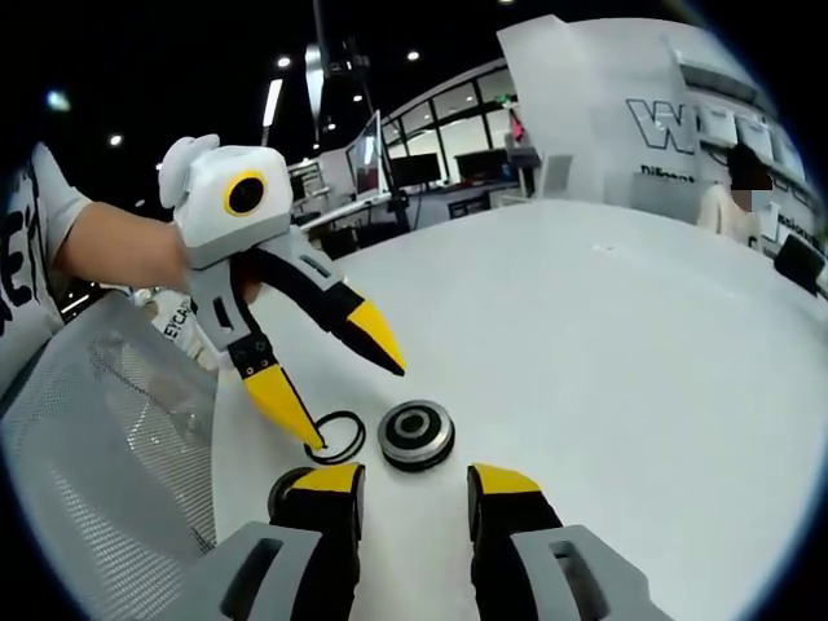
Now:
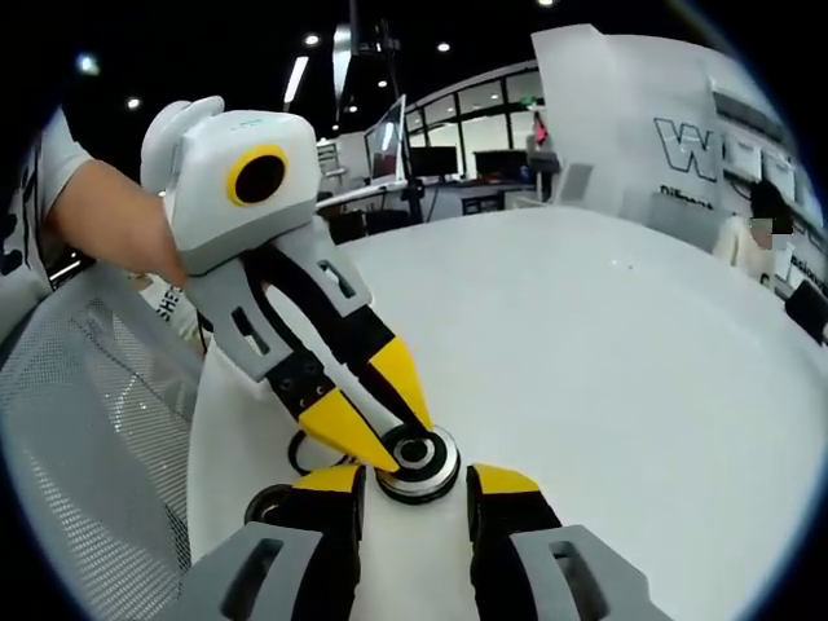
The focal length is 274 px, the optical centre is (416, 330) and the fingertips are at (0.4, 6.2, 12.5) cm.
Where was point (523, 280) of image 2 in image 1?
[507, 272]
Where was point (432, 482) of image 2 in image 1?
[428, 448]
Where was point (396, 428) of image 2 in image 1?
[395, 408]
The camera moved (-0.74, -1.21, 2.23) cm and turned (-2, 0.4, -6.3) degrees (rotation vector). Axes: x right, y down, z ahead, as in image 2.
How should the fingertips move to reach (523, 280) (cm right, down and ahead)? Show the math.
In image 1: (507, 272)
Lens distortion: too large to triangulate
Depth by eye ≈ 31.3 cm
Right of the camera ≈ 13.0 cm
Down from the camera ≈ -6.1 cm
Offset = (right, down, depth) - fingertips = (13.0, -6.1, 31.3) - (0.4, 6.2, 12.5) = (12.6, -12.3, 18.8) cm
Between the fingers? no
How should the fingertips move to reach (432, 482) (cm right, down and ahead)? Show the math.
In image 1: (428, 448)
Lens distortion: too large to triangulate
Depth by eye ≈ 10.7 cm
Right of the camera ≈ 0.7 cm
Down from the camera ≈ 6.7 cm
Offset = (right, down, depth) - fingertips = (0.7, 6.7, 10.7) - (0.4, 6.2, 12.5) = (0.3, 0.5, -1.8) cm
Between the fingers? yes
